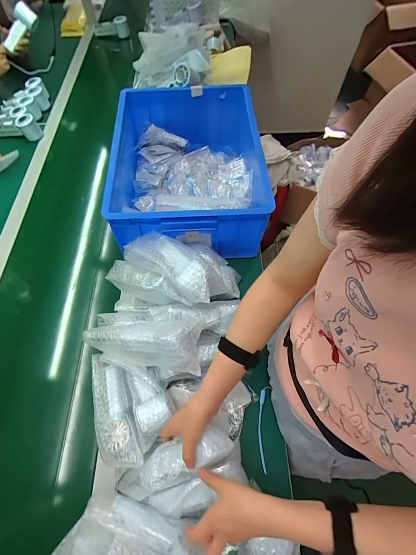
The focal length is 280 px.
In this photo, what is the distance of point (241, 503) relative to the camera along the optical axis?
12.73 inches

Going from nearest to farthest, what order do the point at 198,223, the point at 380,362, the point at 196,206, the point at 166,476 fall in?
the point at 380,362 → the point at 166,476 → the point at 198,223 → the point at 196,206

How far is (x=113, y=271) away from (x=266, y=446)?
44.9cm

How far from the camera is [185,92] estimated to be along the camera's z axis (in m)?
0.786

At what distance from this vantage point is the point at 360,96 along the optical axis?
2132 mm

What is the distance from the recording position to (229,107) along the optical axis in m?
0.816

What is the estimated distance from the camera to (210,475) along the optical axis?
37.8 cm

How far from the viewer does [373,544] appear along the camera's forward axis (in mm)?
270

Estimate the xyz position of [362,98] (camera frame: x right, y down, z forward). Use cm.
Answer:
(109.4, -126.7, 215.8)

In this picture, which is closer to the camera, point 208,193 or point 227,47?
point 208,193

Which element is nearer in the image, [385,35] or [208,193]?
[208,193]

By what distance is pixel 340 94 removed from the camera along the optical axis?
2.031 meters

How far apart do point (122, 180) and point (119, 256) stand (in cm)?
21.4

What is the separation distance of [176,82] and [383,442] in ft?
2.922

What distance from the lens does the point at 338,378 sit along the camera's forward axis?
0.286 meters

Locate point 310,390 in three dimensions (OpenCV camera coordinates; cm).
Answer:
(12.8, 14.3, 34.4)

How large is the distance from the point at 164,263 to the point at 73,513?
0.686m

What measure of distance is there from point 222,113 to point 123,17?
34.17 inches

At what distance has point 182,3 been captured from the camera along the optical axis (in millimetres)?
1043

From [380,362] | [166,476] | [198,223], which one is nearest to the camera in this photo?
[380,362]

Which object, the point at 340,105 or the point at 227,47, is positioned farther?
the point at 340,105

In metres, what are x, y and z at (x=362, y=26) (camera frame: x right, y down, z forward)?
(0.906, -1.478, 1.824)

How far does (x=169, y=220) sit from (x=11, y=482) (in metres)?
0.698
